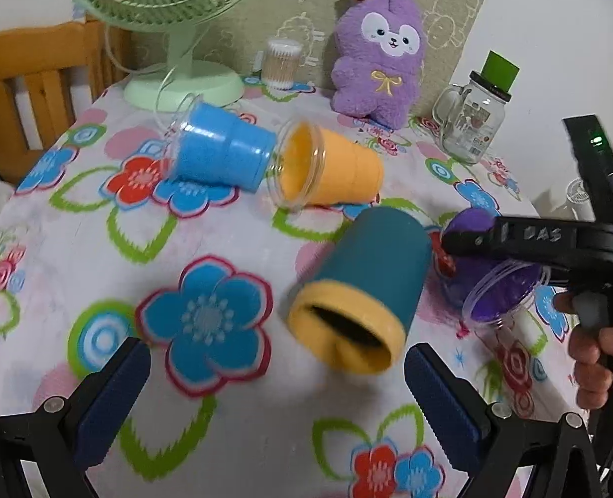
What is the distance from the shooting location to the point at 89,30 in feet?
0.971

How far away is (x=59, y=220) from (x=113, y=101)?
0.736ft

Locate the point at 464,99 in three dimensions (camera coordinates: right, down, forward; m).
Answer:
(0.241, -0.220, 0.374)

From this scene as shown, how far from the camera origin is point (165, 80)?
0.310 metres

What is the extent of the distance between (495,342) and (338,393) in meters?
0.156

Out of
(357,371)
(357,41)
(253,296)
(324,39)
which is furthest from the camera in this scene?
(324,39)

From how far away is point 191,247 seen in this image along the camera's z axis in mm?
208

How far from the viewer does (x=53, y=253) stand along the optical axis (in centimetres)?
16.9

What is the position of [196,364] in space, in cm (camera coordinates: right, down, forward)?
(-6.2, 6.6, 15.8)

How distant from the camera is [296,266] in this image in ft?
0.726

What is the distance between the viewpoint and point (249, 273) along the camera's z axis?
8.15 inches

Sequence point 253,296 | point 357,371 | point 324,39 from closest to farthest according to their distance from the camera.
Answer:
1. point 357,371
2. point 253,296
3. point 324,39

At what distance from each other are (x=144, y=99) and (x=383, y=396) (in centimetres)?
40.1

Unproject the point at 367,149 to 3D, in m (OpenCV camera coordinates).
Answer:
(0.054, -0.086, 0.252)

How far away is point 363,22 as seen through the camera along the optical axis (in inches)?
13.27

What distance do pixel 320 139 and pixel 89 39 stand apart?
0.441 m

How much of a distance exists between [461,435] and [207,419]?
0.128m

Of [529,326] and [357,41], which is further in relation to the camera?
[357,41]

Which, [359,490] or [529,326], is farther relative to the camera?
[529,326]

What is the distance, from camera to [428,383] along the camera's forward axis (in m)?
0.093

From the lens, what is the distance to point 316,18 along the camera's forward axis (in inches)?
15.08

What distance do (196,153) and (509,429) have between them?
0.238 metres

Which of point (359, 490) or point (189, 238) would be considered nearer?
point (359, 490)
